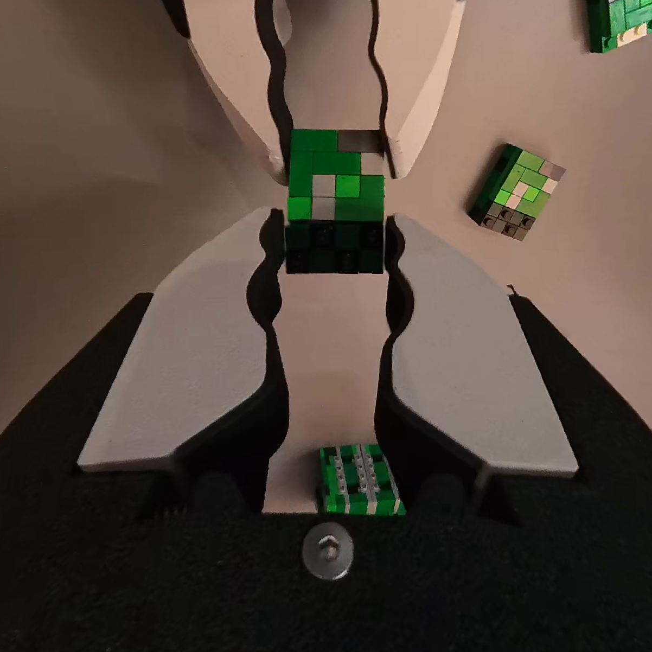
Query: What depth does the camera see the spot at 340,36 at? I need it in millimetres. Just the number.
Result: 195
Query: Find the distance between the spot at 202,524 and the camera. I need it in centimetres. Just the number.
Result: 5.7
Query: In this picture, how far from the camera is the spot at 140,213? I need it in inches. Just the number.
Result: 9.4
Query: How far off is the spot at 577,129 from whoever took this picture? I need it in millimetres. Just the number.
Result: 238
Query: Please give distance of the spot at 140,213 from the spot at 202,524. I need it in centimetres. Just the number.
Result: 22.0
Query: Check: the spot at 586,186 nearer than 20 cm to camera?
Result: No
